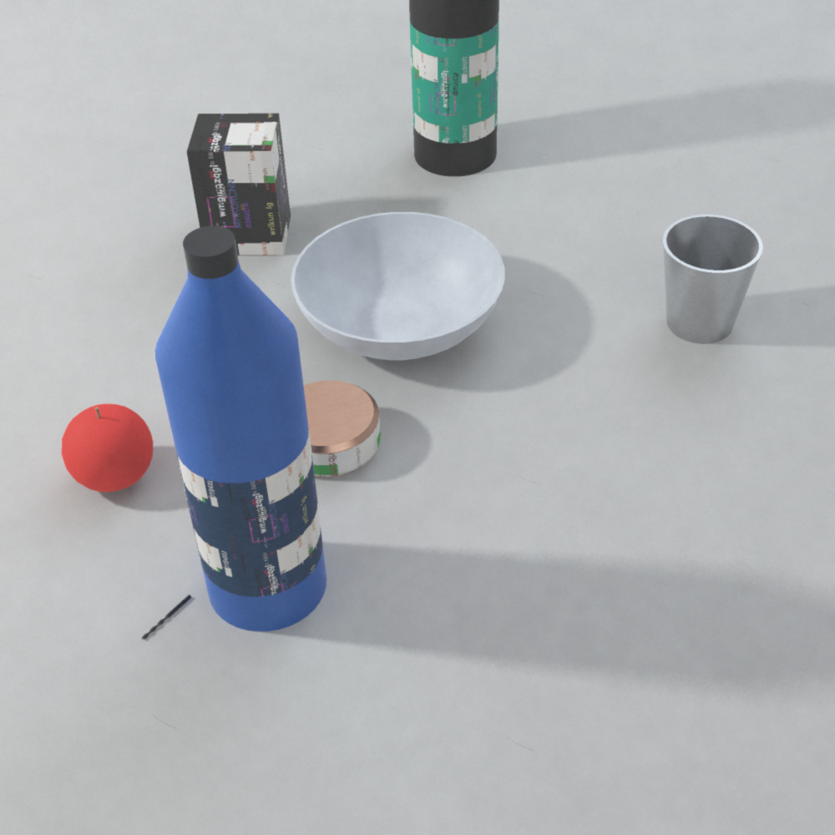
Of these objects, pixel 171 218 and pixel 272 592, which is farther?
pixel 171 218

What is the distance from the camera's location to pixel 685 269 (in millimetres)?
1075

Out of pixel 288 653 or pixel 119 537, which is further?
pixel 119 537

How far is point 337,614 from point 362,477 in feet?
0.450

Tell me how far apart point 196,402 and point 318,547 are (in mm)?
182

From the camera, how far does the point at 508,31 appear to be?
5.134 feet

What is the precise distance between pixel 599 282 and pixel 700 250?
10.4 centimetres

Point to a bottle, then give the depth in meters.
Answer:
[242, 440], 0.788 meters

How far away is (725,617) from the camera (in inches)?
36.16

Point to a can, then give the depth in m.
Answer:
[341,427], 1.021 m

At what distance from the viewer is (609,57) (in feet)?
4.960

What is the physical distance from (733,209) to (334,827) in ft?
2.493

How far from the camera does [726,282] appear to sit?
1075mm

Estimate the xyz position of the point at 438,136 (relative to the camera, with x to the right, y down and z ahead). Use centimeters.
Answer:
(2.2, -28.6, 130.9)

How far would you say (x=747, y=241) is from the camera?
111.2cm

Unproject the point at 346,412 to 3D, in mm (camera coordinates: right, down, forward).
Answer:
(-57, -4, 1032)

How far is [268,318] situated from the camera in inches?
30.23

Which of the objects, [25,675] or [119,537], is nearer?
[25,675]

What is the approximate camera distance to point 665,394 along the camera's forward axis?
1089 millimetres
